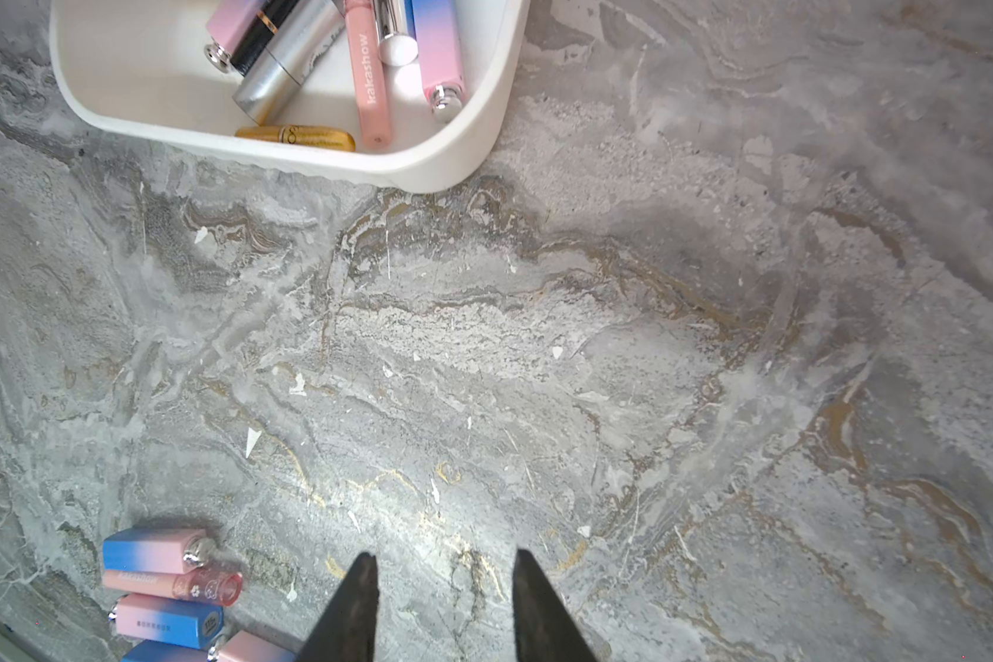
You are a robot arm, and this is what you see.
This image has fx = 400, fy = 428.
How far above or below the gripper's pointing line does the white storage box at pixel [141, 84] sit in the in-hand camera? up by 11.4 centimetres
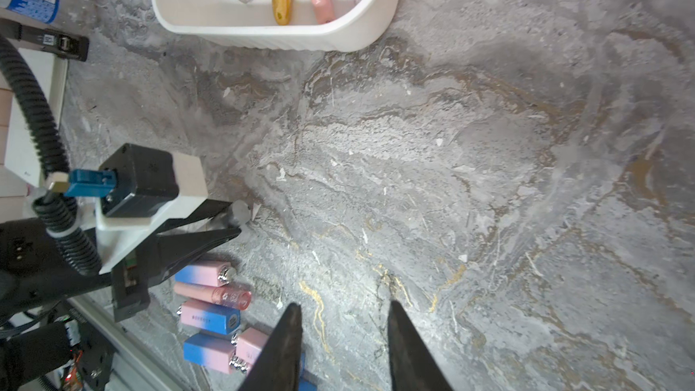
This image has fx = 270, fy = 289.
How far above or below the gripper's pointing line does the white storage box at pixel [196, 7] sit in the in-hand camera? up by 10.3 centimetres
